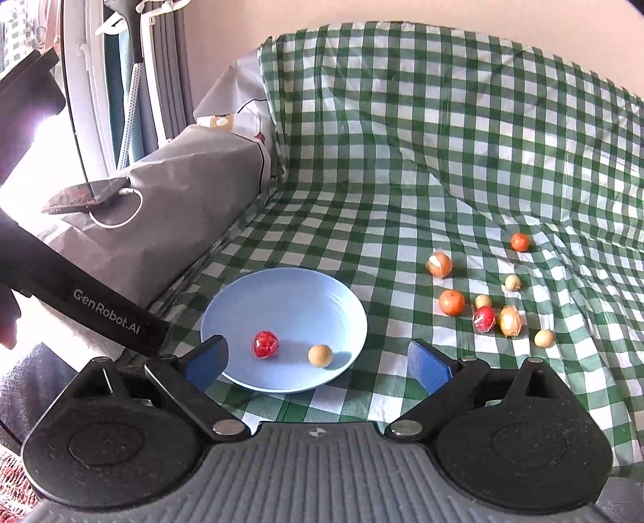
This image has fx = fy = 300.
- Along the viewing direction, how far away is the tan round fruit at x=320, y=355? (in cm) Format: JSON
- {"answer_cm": 30.9}
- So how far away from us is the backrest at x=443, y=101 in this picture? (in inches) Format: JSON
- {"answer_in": 21.6}
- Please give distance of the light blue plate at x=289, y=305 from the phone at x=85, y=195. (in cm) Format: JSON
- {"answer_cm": 33.4}
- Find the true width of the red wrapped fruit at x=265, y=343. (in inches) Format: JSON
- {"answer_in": 1.2}
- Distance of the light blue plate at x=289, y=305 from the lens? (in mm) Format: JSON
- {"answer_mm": 392}
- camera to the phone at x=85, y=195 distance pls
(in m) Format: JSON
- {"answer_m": 0.318}
